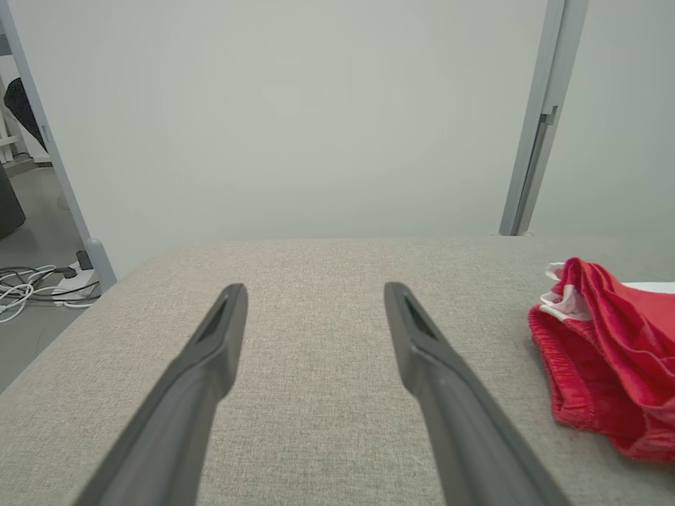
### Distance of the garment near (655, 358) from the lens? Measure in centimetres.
17.7 centimetres

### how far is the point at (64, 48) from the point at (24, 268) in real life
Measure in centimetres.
99.8 centimetres

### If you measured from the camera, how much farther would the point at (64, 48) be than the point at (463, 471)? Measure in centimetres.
57.6 centimetres

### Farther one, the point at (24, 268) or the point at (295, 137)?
the point at (24, 268)

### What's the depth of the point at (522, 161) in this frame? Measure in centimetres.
71.9 centimetres

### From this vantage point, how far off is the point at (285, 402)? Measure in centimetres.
23.5 centimetres

